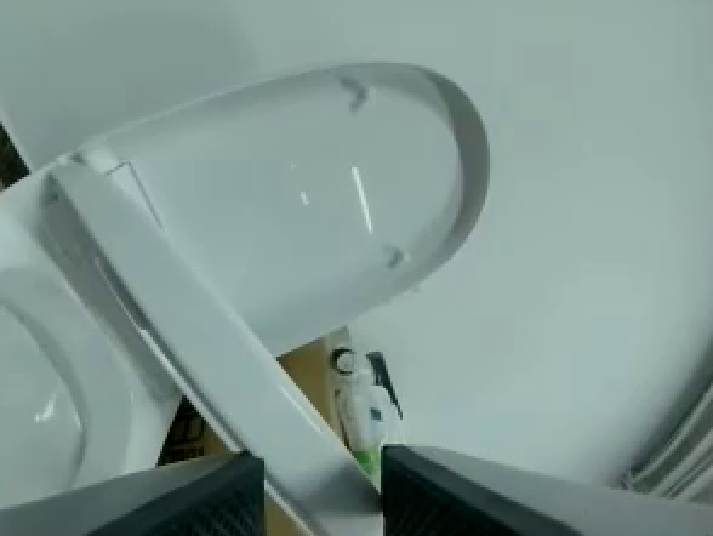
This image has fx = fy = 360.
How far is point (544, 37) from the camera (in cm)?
61.4
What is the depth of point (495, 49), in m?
0.63
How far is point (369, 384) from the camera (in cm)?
68.3
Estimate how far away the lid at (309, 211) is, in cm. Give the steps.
Physical size ~ 37.4 cm
Edges: (258, 82), (352, 319)
Apparent size = sqrt((352 - 258)**2 + (319 - 82)**2) = 255 px
Depth = focal length * physical size / apparent size = 360 * 37.4 / 255 = 52.8 cm
